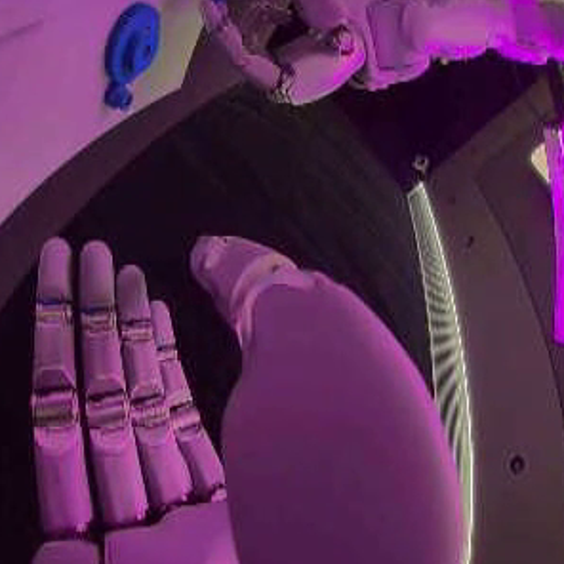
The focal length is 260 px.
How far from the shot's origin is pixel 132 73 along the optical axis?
0.178 metres

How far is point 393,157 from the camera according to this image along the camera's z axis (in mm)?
2775

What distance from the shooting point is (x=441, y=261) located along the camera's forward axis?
2253 millimetres

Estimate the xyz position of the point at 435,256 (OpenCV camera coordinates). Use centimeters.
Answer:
(150.2, -25.5, 233.5)

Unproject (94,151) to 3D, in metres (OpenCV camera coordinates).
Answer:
(-0.195, -0.126, 0.223)

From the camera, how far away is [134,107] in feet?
0.782

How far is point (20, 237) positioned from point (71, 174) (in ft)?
0.246

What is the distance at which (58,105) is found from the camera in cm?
12.7

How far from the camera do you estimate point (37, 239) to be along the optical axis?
0.582ft

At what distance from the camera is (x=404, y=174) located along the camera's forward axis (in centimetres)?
284.8

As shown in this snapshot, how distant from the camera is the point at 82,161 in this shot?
21.0 centimetres

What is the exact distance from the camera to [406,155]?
2722 millimetres

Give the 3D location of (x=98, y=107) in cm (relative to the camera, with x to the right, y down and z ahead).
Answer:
(-15.3, -13.5, 17.6)
